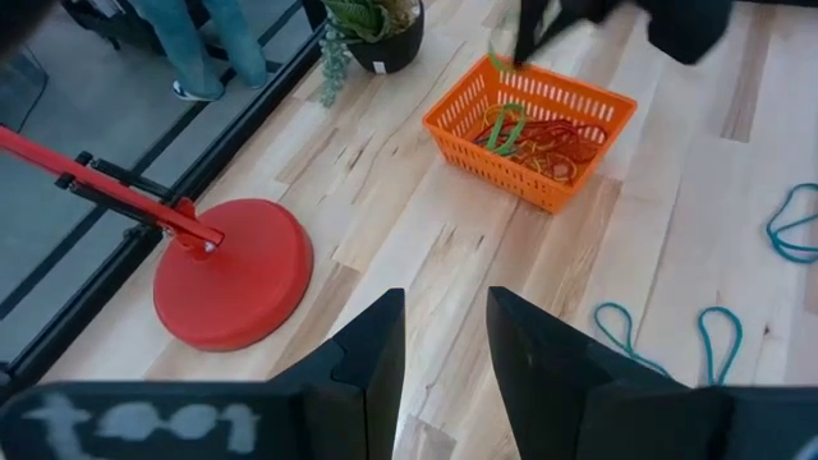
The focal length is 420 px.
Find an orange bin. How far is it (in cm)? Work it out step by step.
Location: (511, 180)
Edges: (493, 183), (551, 72)
Size in the image = √((551 − 493)² + (183 − 72)²) = 125 px
Actual size ≈ 11.6 cm
Distance = focal length × actual size ÷ size in the image = 420 × 11.6 ÷ 125 = 39.0 cm
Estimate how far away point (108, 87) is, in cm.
218.3
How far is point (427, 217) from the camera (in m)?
0.39
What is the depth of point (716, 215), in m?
0.34
